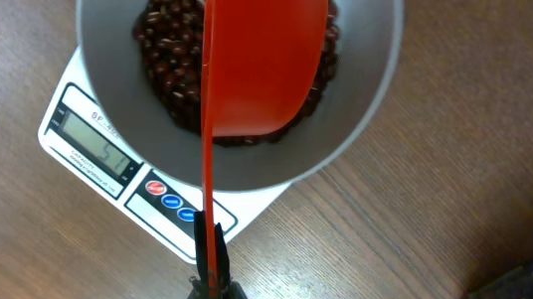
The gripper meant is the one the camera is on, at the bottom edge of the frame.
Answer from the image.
<question>How much should the hand move in the plane at right angles to the fingers to point right at the bowl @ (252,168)?</question>
<answer>0.014 meters to the right, 0.013 meters up</answer>
<question>From fingertips to the white scale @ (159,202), what's the distance?</question>
<answer>around 0.142 meters</answer>
<question>In which lateral direction, left or right, does the scoop sit relative to the gripper?</question>
<answer>right</answer>
